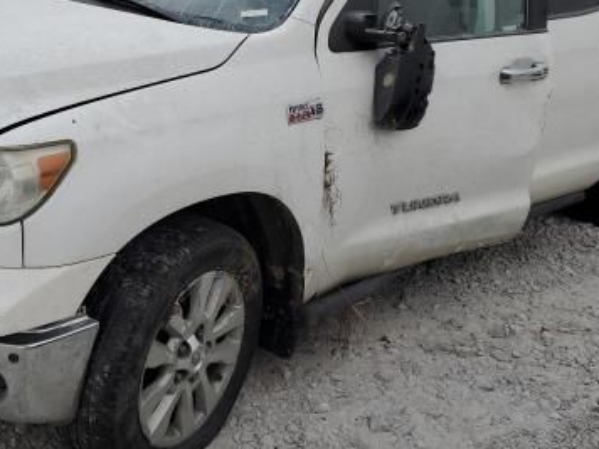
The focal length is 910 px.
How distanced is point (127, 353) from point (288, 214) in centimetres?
76

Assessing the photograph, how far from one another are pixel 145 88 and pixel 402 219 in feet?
4.36

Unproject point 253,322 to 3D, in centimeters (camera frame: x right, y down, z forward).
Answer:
(-16, 32, 305)

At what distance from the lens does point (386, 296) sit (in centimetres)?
441

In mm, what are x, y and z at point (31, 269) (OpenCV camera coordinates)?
(-688, 118, 2297)

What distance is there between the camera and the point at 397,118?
3214 mm

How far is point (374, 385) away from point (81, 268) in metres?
1.59

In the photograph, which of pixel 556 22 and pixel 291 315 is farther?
pixel 556 22

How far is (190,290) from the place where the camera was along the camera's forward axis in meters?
2.73

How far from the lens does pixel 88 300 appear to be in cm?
251

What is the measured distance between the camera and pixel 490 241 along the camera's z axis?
13.5 ft

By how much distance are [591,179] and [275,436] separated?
257 cm

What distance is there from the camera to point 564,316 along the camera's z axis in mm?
4453

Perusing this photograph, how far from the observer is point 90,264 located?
239cm

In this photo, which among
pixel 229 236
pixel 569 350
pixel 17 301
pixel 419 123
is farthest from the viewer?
pixel 569 350

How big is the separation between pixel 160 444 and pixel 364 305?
1647 millimetres

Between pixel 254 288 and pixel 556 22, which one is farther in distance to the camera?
pixel 556 22

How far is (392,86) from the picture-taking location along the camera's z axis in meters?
3.13

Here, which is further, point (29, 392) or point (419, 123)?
point (419, 123)

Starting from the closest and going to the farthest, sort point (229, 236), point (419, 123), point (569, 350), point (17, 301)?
point (17, 301), point (229, 236), point (419, 123), point (569, 350)

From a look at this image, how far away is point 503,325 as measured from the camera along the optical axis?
4285 millimetres

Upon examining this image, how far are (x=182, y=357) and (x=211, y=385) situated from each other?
226 millimetres

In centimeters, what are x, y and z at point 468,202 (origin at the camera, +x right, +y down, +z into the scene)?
(69, -9, 384)
